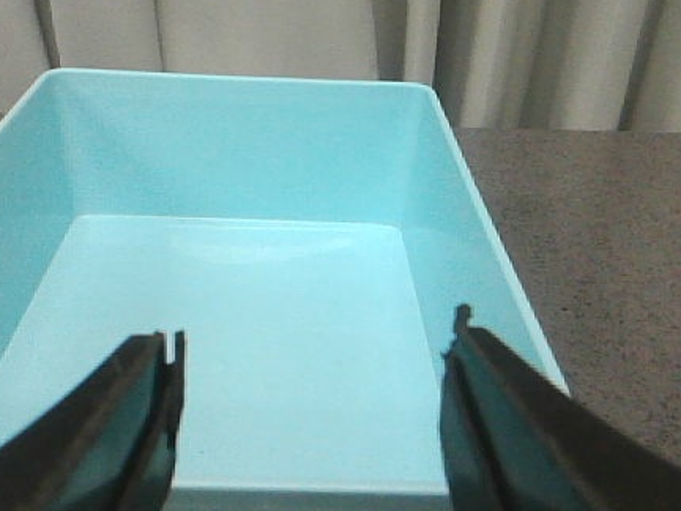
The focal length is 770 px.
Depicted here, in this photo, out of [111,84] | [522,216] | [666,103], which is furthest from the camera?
[666,103]

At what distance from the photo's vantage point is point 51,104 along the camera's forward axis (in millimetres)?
456

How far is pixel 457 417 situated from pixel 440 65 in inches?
24.30

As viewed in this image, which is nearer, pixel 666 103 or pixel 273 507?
pixel 273 507

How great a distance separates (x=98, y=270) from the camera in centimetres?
45.7

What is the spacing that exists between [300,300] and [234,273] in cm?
4.7

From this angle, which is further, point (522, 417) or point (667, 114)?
point (667, 114)

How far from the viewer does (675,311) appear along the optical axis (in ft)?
1.507

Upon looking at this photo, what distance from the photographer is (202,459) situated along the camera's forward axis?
1.127ft

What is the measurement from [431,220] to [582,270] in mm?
125

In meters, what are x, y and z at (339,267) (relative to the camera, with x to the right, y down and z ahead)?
(-0.001, 0.007, 0.474)

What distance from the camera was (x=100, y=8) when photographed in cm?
59.3

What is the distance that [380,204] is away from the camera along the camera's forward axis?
51.2 centimetres

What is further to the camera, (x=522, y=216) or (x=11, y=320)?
(x=522, y=216)

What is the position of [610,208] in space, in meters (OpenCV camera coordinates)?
(0.193, -0.034, 0.563)

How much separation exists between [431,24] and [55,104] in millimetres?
328

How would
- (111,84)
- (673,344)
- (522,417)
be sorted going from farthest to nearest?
(111,84), (673,344), (522,417)

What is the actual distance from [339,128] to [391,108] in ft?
0.114

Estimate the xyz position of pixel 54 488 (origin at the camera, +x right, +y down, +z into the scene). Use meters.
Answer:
(-0.027, 0.022, 0.073)

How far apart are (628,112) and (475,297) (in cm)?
48.1

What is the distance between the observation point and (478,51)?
2.211ft

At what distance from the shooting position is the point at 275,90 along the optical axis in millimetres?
467

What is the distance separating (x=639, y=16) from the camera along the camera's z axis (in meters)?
0.662
